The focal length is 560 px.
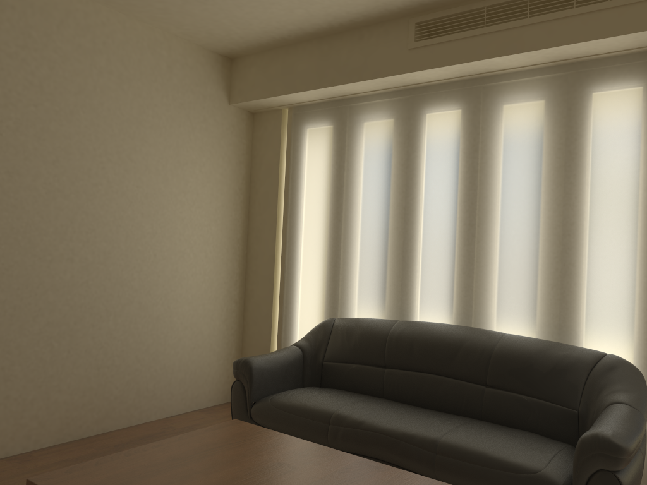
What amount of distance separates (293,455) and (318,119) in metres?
2.95

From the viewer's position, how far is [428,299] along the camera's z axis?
3954 millimetres

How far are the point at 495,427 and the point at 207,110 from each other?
328 cm

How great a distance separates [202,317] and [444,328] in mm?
2102

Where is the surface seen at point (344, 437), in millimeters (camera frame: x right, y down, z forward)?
(116, 1067, 3068)

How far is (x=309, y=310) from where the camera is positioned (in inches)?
181

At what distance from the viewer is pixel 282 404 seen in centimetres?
339

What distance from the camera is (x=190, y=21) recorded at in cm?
411

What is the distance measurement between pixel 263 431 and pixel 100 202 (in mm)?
2129

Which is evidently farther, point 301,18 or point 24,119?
point 301,18

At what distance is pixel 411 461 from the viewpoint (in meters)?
2.82

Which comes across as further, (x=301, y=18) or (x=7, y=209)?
(x=301, y=18)

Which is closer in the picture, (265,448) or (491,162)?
(265,448)

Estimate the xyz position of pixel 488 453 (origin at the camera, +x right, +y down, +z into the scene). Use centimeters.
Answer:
(77, 100, 264)

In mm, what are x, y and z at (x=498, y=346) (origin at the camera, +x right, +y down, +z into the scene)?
(1025, 610, 3288)

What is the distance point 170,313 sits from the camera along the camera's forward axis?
443 centimetres

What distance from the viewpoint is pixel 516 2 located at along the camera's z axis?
3.38 metres

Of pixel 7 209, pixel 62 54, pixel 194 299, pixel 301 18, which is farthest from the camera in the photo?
pixel 194 299

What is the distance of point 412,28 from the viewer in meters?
3.80

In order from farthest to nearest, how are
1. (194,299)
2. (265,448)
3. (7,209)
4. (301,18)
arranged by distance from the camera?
(194,299) > (301,18) > (7,209) > (265,448)

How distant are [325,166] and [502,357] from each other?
2.11m

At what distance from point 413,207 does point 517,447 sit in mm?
1864

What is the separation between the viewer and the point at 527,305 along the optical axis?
3.54 m
